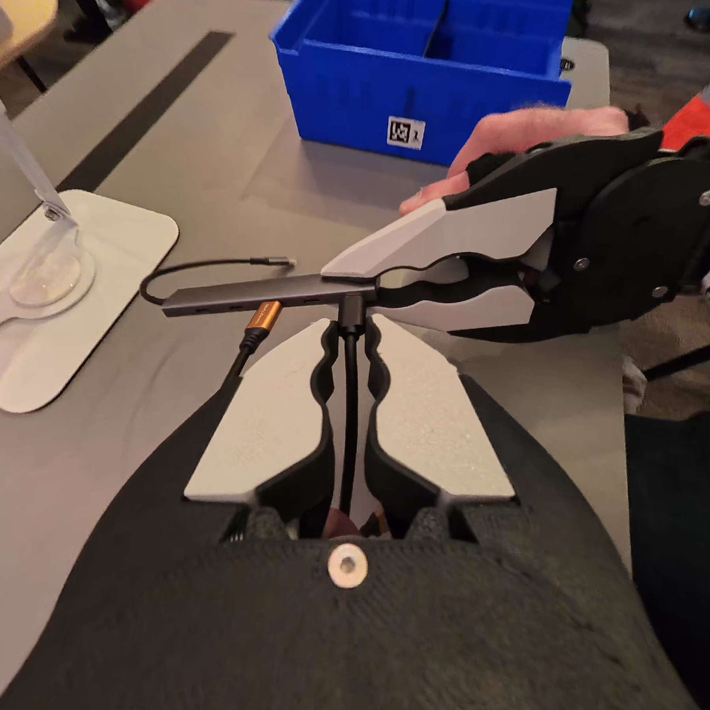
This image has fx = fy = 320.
Query: Depth of the black plug at x=352, y=316 from the viewer? Answer in a sentence.
Result: From where the picture was taken, the black plug at x=352, y=316 is about 13.7 cm away.
Query: Does the grey table at x=177, y=152 fall at a range of less than 66 cm from the camera?
Result: Yep.
Query: What's the as-the-crow-flies distance from the orange plug at x=264, y=320 to the blue bin at x=422, y=78? Answer in a sentence.
Result: The Euclidean distance from the orange plug at x=264, y=320 to the blue bin at x=422, y=78 measures 30.3 cm.
Query: How far does the blue bin at x=422, y=78 lie from the point of view of this shot? Answer in a sentence.
Result: The distance between the lens and the blue bin at x=422, y=78 is 29.2 cm.
Query: Please tell me the depth of point x=586, y=326 as seen from the camera. Answer in a sentence.
Result: Along the camera's viewing axis, point x=586, y=326 is 15.9 cm out.
Query: distance from camera to the orange plug at x=264, y=320? Answer in a sentence.
Result: In camera coordinates, the orange plug at x=264, y=320 has a depth of 14.6 cm.
Query: Looking at this photo, what's the depth of the hub at x=258, y=295? Answer in a sentence.
Result: The scene depth at the hub at x=258, y=295 is 16.0 cm.
